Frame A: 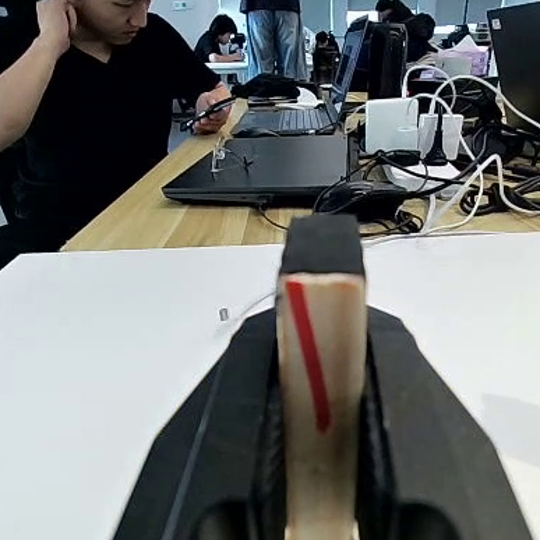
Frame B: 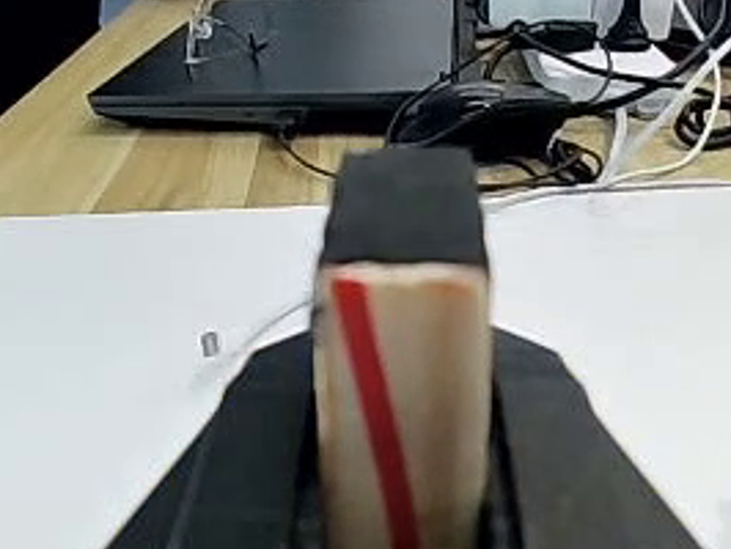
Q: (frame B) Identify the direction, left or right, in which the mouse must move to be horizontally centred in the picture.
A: Left.
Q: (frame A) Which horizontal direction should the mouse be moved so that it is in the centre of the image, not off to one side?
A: Left.
